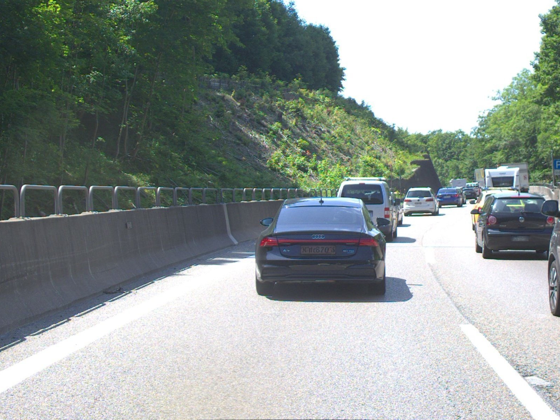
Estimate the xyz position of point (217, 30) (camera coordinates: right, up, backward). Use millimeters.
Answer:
(-4107, 11778, -79016)

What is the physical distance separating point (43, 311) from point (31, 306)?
0.18 m

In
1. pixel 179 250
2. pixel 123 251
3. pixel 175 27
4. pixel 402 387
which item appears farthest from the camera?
pixel 175 27

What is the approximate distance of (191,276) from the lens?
20.7 m

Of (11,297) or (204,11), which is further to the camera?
(204,11)

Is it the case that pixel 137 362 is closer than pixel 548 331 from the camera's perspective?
Yes

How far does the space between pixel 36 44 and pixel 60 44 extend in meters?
0.95

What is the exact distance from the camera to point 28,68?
163 feet

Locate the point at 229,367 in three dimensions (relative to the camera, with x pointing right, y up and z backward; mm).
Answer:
(-430, -1335, -10261)

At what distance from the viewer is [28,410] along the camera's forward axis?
26.7 ft

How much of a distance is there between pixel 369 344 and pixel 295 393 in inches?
116

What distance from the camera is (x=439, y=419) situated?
313 inches

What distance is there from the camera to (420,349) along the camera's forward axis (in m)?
11.4

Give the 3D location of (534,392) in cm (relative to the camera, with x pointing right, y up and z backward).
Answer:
(189, -135, -889)

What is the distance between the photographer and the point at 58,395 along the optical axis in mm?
8719

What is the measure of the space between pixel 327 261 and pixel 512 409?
7.91 metres

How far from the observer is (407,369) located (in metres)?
10.1

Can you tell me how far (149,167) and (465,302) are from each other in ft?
206

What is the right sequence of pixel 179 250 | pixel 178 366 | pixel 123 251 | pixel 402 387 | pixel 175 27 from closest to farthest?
pixel 402 387
pixel 178 366
pixel 123 251
pixel 179 250
pixel 175 27

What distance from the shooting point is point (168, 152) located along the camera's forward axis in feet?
252

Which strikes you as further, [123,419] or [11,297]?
[11,297]

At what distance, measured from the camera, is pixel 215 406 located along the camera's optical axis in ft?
27.2

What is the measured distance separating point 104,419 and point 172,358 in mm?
2850
